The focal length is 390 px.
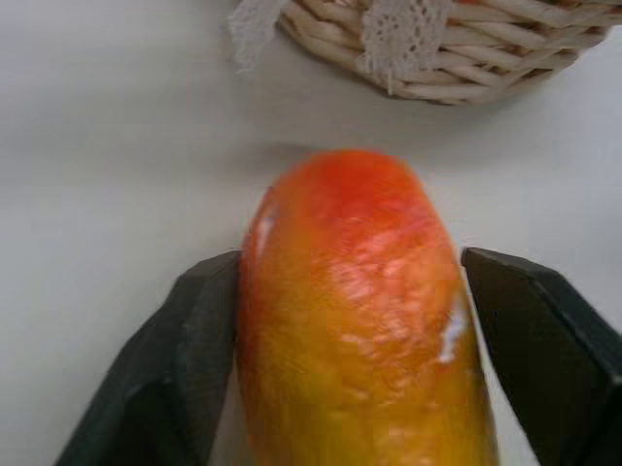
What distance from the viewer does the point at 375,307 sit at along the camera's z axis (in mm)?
70

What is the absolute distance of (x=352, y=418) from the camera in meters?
0.063

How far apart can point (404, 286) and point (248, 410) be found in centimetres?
3.9

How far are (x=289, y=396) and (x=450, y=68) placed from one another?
0.131m

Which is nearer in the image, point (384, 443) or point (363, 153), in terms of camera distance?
point (384, 443)

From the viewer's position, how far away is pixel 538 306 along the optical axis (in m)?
0.068

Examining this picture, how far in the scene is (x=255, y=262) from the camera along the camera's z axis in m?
0.079

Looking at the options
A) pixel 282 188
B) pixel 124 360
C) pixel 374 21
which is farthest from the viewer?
pixel 374 21

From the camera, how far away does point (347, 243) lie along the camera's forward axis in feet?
0.237

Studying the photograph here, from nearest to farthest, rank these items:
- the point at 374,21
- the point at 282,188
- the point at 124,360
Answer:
the point at 124,360, the point at 282,188, the point at 374,21

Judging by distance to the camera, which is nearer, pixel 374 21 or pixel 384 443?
pixel 384 443

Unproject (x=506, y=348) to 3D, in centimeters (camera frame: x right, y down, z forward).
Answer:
(4.0, 2.3, 7.7)

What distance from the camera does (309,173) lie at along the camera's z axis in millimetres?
83

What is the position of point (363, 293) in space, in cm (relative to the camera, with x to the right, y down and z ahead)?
(1.0, 1.1, 7.0)

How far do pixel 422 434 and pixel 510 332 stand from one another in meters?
0.028

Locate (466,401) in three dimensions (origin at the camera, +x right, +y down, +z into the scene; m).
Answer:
(0.028, 0.030, 0.069)

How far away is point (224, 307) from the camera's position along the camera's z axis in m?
0.076

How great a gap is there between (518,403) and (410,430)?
0.081 feet

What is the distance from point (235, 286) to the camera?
8.1 cm

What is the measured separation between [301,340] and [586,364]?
1.78 inches

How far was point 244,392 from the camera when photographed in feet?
0.249

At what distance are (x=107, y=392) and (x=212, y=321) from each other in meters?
0.020

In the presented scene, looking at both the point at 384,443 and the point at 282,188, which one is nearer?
the point at 384,443
